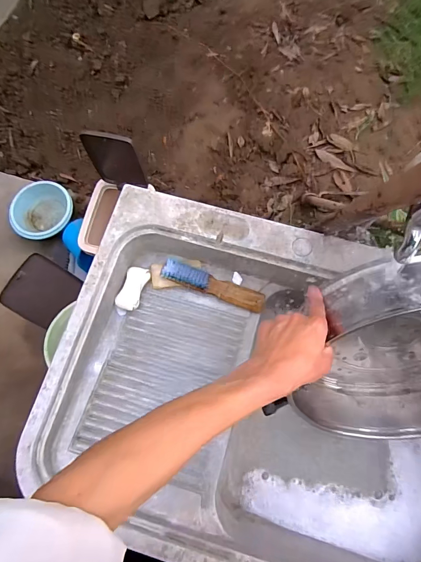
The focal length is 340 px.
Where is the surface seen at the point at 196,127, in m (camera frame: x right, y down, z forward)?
(-0.074, -0.806, 1.816)

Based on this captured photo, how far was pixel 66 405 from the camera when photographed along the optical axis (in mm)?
596

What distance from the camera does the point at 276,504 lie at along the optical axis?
65.5cm

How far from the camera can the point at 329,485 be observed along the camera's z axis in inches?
26.11

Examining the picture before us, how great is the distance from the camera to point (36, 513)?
209mm

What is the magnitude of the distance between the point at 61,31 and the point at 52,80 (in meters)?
0.369

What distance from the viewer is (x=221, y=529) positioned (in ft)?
1.756

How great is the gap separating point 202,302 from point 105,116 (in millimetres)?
1569

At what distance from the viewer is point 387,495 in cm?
65.6

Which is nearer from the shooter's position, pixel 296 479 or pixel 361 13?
pixel 296 479

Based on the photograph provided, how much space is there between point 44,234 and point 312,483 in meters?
1.438

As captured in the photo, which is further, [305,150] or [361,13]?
[361,13]

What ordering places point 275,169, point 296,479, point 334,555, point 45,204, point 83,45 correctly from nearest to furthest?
point 334,555
point 296,479
point 45,204
point 275,169
point 83,45

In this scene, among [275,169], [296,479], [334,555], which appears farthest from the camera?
[275,169]

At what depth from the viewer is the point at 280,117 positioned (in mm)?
1862

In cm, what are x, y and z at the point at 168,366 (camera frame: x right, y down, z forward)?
(-7.8, 15.8, 63.3)

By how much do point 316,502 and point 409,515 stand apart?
0.175 meters

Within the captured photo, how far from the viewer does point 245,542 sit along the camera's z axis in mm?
531

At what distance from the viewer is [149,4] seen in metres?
2.115

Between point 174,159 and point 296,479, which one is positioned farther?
point 174,159

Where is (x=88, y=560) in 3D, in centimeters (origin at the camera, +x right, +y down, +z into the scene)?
(-7.3, 16.7, 20.3)

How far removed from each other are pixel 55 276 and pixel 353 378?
83.4cm

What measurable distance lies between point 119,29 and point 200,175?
1.113 meters
